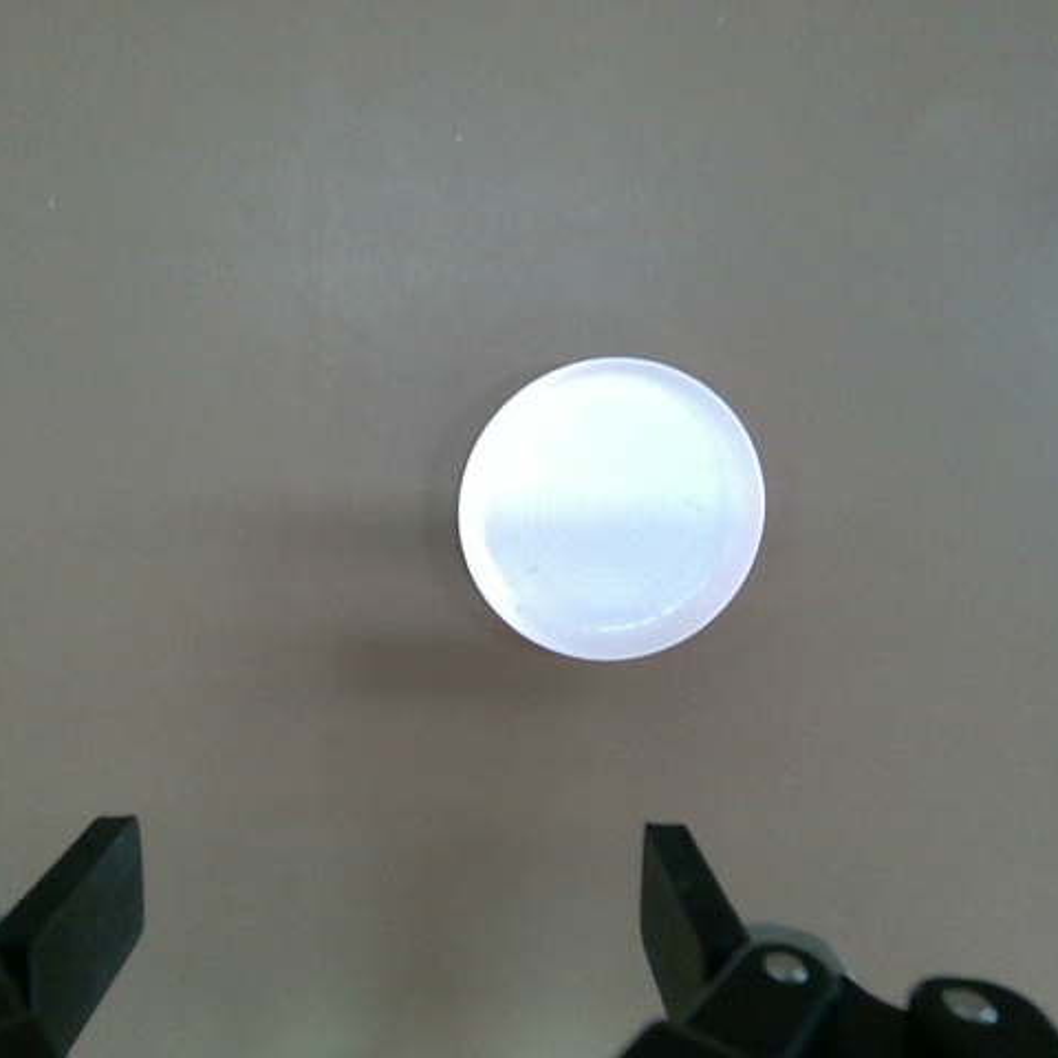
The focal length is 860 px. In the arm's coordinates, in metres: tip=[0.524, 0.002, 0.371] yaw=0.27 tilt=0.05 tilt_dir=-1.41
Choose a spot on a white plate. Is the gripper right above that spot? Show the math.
White plate: pixel (616, 510)
Going straight down, the gripper lands at: (435, 527)
Gap right in the image ≈ 0.112 m
Gap up in the image ≈ 0.010 m
Image right, in the arm's axes = (cos(yaw), sin(yaw)) = (cos(0.27), sin(0.27)) = (0.964, 0.267)
Image up, in the arm's axes = (-sin(yaw), cos(yaw)) = (-0.267, 0.964)
Move = gap right × image right + gap up × image up = 0.112 × (0.964, 0.267) + 0.010 × (-0.267, 0.964) = (0.105, 0.040) m
Target = tip + move = (0.524, 0.002) + (0.105, 0.040) = (0.629, 0.042) m
Distance to move = √(0.105² + 0.040²) = 0.112 m
Lined up (within 0.02 m)? 0.112 ≥ 0.02, so no
